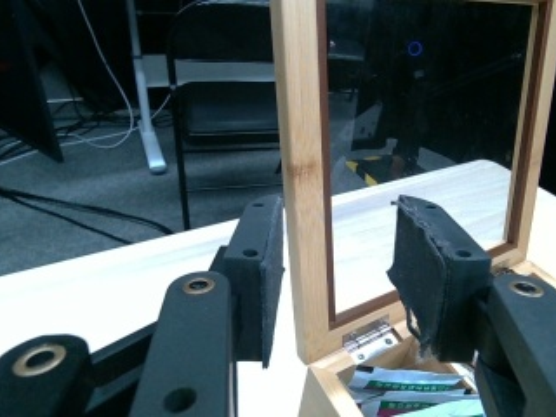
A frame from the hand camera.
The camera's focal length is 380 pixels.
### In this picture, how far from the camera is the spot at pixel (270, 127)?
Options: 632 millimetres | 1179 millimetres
1179 millimetres

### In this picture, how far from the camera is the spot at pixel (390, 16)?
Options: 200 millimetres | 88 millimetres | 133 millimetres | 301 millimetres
200 millimetres

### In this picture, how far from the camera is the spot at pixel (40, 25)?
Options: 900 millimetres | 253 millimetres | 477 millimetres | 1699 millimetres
1699 millimetres

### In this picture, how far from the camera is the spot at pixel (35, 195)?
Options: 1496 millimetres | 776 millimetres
1496 millimetres

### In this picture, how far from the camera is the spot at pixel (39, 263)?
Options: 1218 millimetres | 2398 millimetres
1218 millimetres

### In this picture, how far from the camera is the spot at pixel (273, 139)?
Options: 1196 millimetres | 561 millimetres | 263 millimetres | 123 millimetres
1196 millimetres

